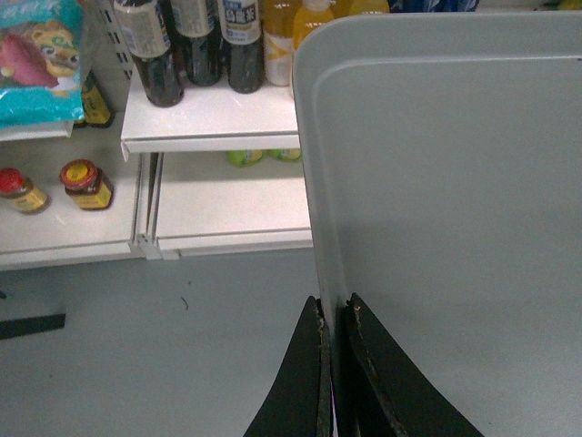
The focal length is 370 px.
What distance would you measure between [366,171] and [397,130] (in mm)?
23

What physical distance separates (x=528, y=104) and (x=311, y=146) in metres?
0.092

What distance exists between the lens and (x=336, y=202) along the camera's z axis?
0.122m

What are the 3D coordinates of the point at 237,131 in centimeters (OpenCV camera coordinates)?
(-10.0, -16.0, 62.7)

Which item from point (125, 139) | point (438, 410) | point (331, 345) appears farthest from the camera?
point (125, 139)

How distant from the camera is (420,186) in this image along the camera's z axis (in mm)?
125

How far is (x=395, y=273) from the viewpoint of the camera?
0.109 metres

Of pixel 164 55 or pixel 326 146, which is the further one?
pixel 164 55

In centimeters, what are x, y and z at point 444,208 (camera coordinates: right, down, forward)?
(4.9, -0.5, 12.0)

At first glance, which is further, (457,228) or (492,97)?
(492,97)

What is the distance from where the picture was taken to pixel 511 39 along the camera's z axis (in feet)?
0.497

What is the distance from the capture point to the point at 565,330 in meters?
0.108

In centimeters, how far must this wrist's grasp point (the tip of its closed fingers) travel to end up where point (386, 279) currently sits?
2.1

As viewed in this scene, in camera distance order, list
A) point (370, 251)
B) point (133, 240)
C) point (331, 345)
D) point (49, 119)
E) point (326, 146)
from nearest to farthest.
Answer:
point (331, 345) → point (370, 251) → point (326, 146) → point (49, 119) → point (133, 240)

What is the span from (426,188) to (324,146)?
0.039 m

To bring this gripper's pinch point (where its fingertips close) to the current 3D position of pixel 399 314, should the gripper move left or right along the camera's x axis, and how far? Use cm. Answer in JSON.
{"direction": "right", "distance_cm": 2.0}

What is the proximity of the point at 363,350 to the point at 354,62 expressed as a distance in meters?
0.119

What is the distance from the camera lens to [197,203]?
0.861 metres

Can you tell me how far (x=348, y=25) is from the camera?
5.65 inches

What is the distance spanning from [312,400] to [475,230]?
0.080 meters

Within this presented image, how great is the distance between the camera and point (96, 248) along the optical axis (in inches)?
31.75

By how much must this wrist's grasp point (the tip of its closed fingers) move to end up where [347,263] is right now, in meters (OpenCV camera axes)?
(0.007, -0.011, 0.011)

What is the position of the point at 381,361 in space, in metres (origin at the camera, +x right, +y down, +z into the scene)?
(0.017, 0.027, 0.072)

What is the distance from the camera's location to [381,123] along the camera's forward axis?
139 millimetres

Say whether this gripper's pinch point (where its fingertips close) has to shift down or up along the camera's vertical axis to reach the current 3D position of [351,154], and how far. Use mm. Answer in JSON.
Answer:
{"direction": "up", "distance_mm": 48}

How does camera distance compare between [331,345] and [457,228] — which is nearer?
[331,345]

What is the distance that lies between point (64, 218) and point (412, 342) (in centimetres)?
91.3
